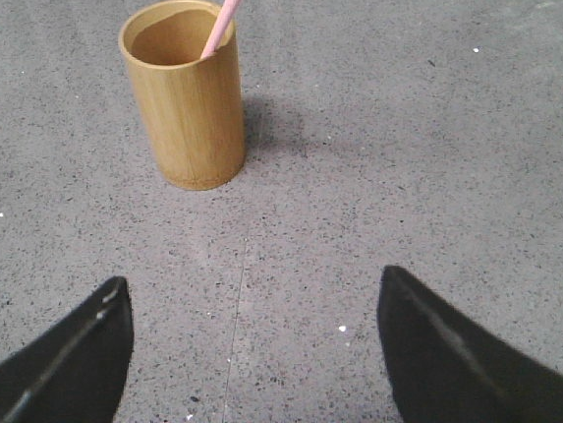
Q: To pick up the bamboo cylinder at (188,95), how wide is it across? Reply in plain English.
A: About 7.4 centimeters across.
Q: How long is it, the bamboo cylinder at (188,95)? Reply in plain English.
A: I make the bamboo cylinder at (188,95) about 14.7 centimeters.
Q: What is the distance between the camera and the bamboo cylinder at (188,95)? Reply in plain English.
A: The depth is 32.3 centimeters.
